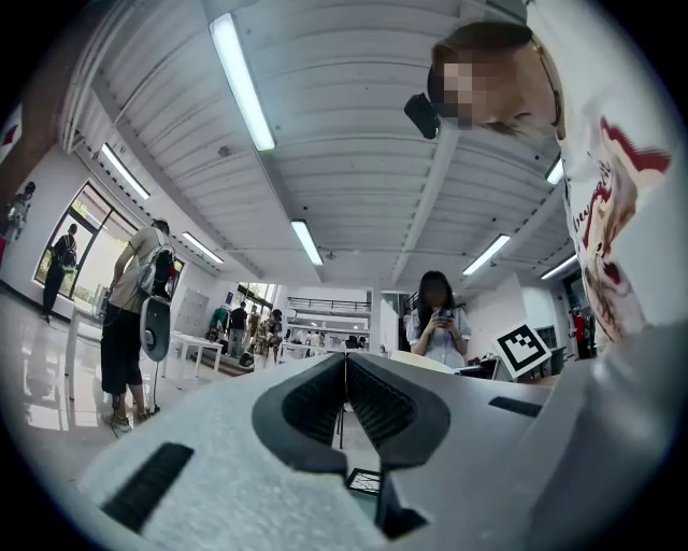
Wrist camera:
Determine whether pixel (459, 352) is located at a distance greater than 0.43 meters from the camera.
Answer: Yes.
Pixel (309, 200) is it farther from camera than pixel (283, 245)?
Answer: No.
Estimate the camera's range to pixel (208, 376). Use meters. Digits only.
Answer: 2.53
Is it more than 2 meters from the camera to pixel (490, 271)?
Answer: Yes.
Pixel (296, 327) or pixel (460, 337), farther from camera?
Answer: pixel (296, 327)
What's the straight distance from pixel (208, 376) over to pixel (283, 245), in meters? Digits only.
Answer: 3.35
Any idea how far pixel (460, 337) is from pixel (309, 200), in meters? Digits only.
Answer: 2.38
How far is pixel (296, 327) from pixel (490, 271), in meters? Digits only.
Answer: 5.17
